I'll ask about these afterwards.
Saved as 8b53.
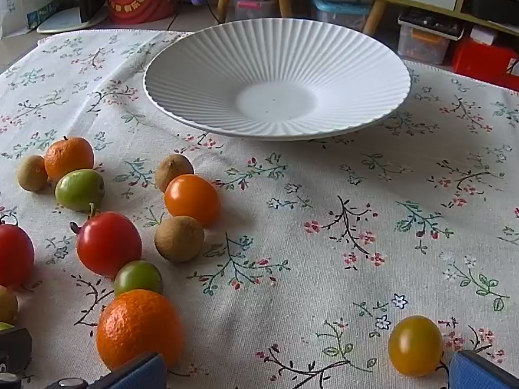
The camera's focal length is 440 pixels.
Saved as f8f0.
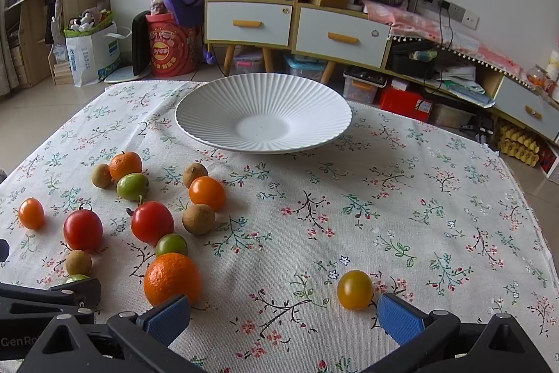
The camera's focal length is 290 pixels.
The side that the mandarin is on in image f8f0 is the left.
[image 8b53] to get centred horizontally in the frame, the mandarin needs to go right.
